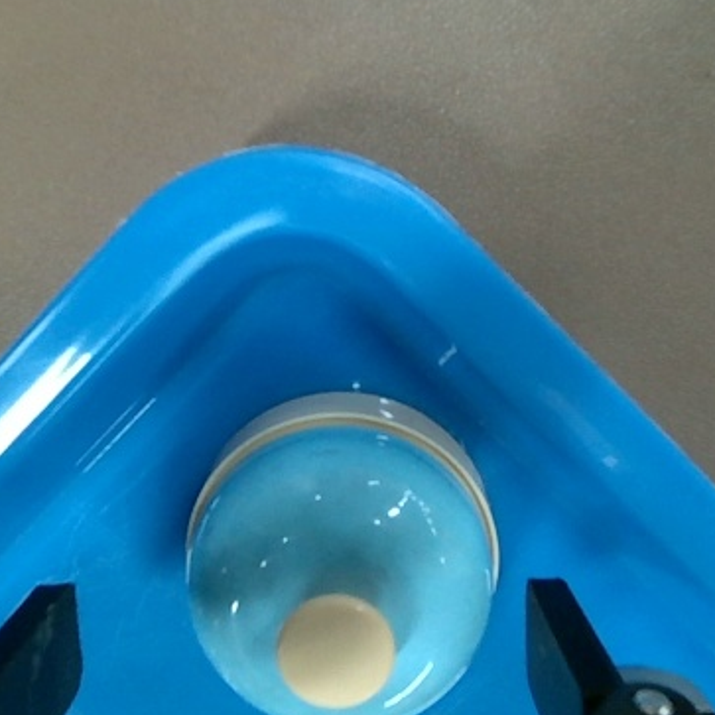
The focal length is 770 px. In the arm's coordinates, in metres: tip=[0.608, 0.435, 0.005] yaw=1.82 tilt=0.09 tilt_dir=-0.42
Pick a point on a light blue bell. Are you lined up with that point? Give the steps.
Light blue bell: at (343, 599)
Going straight down, the gripper lands at: (301, 595)
Offset right in the image ≈ 0.011 m
Offset up in the image ≈ 0.021 m
Image right, in the arm's axes = (cos(yaw), sin(yaw)) = (cos(1.82), sin(1.82)) = (-0.247, 0.969)
Image up, in the arm's axes = (-sin(yaw), cos(yaw)) = (-0.969, -0.247)
Move = offset right × image right + offset up × image up = 0.011 × (-0.247, 0.969) + 0.021 × (-0.969, -0.247) = (-0.023, 0.005) m
Target = tip + move = (0.608, 0.435) + (-0.023, 0.005) = (0.585, 0.440) m
Distance to move = √((-0.023)² + 0.005²) = 0.024 m
Lined up (within 0.02 m)? 0.024 ≥ 0.02, so no
